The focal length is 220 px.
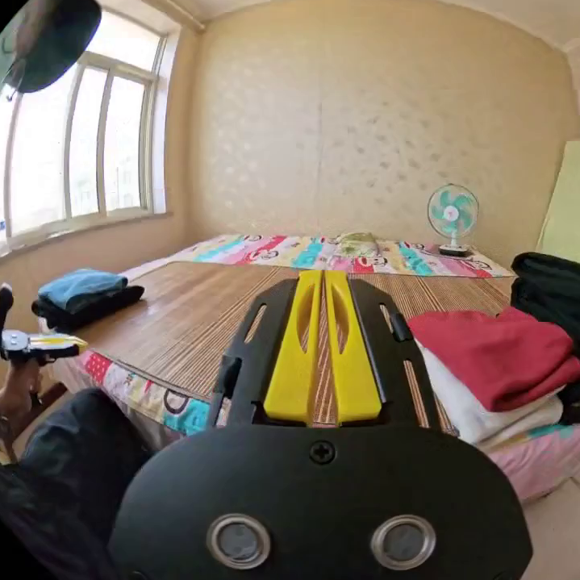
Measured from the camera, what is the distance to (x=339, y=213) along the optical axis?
5.581 ft

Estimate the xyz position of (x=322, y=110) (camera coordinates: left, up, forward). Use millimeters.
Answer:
(-209, 1398, 1401)

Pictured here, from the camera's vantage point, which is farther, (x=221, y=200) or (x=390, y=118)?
(x=221, y=200)

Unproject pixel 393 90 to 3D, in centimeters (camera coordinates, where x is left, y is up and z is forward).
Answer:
(-71.7, 148.5, 114.4)

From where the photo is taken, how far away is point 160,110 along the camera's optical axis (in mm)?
1615

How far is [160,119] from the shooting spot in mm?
1657

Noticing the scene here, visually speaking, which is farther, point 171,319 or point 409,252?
point 409,252

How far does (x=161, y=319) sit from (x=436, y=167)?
1.909 m

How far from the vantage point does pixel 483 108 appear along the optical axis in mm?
912

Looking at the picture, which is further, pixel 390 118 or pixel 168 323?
pixel 390 118

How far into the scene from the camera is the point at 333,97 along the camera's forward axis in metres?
1.325

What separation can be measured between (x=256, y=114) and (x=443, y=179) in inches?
64.94

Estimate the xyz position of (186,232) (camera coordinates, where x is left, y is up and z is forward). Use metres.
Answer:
(1.111, 0.591, 2.234)

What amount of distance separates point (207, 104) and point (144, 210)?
1.203 meters

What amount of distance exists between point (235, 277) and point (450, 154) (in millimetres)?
1714

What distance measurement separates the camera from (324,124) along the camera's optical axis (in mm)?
1447

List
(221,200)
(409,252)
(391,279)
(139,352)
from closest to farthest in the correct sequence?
(139,352) < (391,279) < (409,252) < (221,200)

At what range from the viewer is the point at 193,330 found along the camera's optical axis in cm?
65.3

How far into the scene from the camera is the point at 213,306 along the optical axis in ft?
2.611

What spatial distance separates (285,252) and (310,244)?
0.268 m

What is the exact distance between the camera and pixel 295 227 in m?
1.886

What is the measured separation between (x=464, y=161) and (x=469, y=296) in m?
1.215

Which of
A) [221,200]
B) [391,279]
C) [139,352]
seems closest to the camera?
[139,352]
